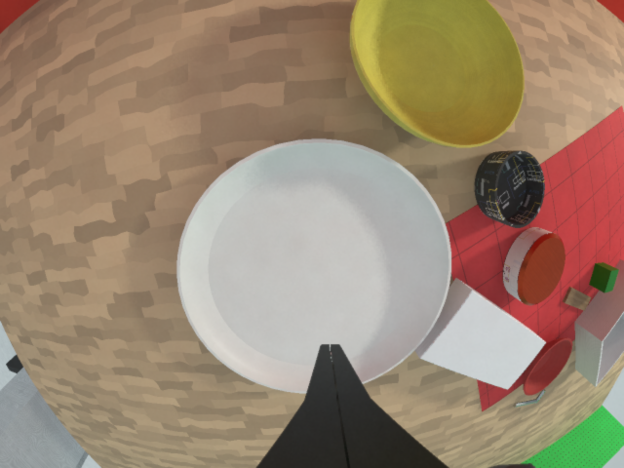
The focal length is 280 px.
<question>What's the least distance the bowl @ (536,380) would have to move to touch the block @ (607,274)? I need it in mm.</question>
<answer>90</answer>
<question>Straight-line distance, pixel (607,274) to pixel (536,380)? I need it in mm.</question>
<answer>205</answer>
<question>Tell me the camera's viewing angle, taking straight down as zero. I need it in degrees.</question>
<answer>15</answer>
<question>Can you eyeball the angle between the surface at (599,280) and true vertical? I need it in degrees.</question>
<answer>0</answer>
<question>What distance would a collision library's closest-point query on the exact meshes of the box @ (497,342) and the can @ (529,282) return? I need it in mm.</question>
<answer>20</answer>
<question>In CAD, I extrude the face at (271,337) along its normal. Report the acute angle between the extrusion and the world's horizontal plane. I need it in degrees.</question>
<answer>90</answer>
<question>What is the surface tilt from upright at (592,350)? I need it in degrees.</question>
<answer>0</answer>
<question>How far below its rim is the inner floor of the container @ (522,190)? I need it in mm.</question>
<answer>25</answer>
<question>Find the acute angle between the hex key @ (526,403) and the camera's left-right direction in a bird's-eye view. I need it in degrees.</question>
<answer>15</answer>
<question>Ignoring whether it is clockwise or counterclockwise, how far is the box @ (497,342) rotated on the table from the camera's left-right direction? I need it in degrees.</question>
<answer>31</answer>
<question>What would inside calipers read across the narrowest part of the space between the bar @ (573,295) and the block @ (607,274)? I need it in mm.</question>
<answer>17</answer>
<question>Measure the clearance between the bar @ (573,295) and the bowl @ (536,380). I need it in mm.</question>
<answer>49</answer>
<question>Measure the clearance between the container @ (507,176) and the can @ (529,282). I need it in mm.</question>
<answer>26</answer>
